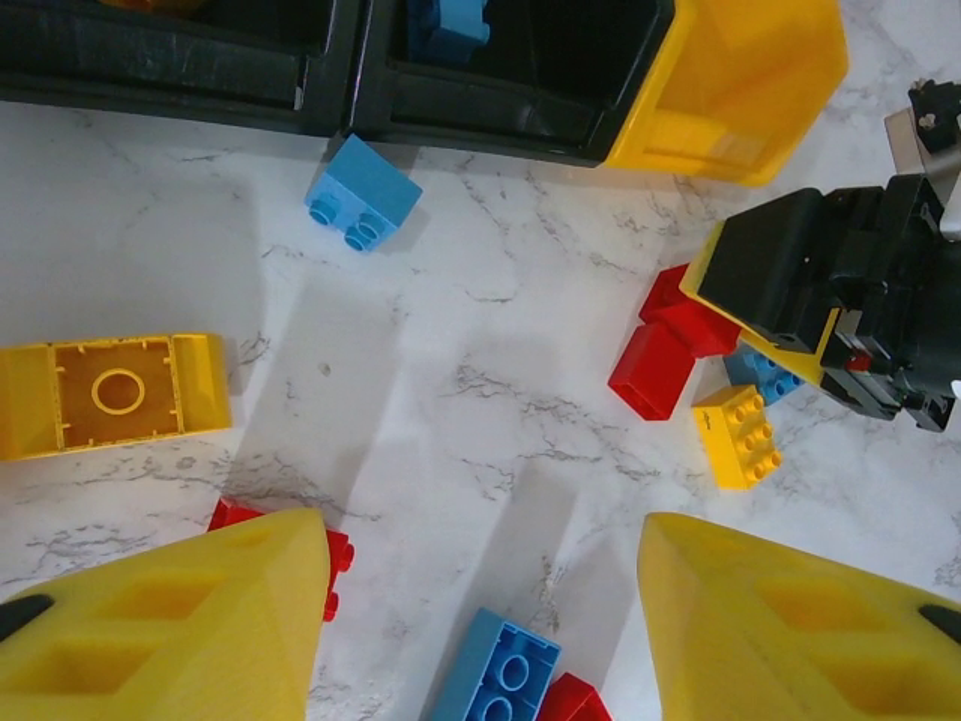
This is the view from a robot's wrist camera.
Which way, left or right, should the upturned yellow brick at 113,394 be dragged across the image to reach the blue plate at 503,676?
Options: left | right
right

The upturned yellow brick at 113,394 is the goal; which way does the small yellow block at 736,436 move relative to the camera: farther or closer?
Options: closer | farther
closer

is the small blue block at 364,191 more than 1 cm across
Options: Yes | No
Yes

